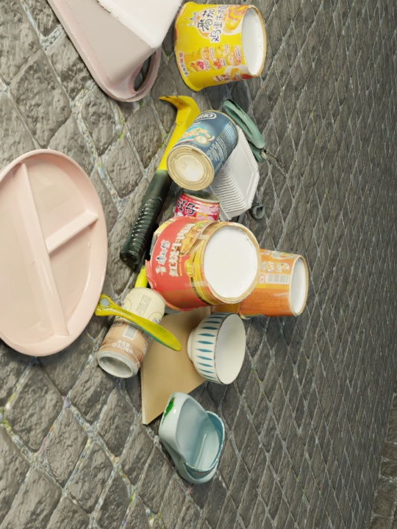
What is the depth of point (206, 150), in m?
0.95
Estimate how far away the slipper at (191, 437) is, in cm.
108.3
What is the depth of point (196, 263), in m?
0.88
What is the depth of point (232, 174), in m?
1.15
